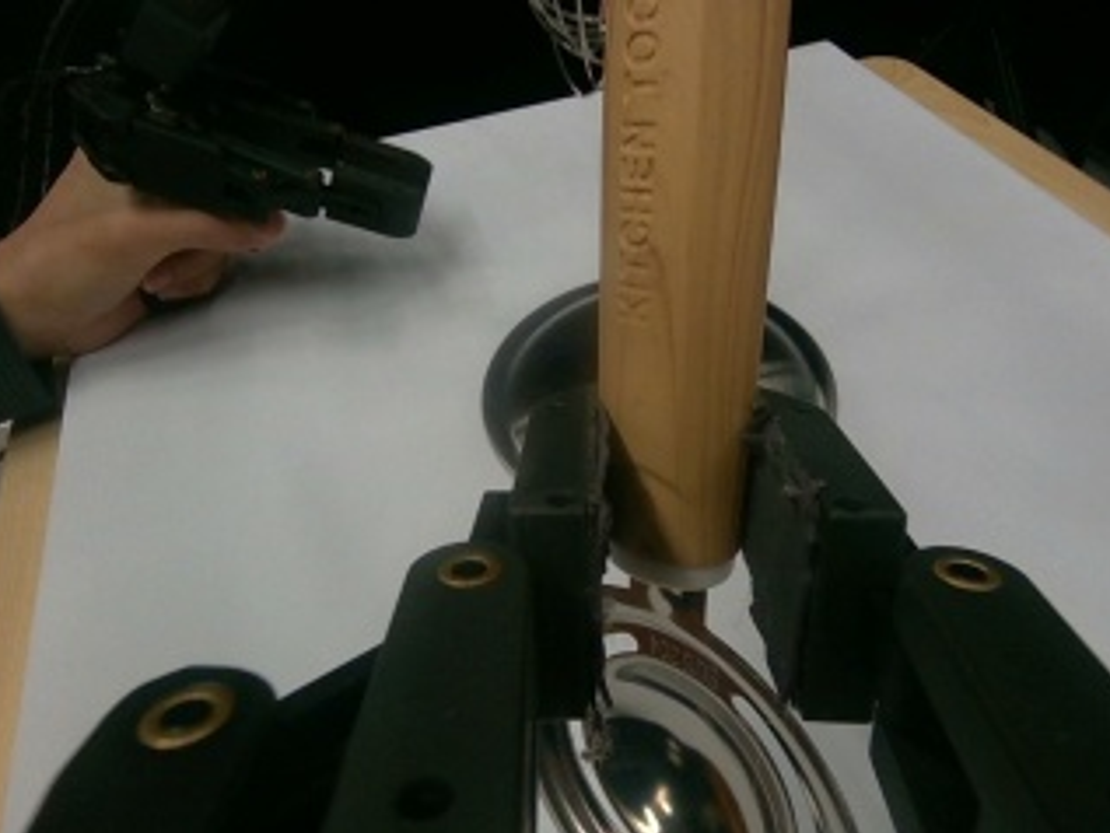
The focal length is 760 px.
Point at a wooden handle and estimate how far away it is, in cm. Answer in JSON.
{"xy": [695, 50], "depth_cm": 8.3}
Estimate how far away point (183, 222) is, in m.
0.315
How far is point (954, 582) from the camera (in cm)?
7.1
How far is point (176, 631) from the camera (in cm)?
25.9
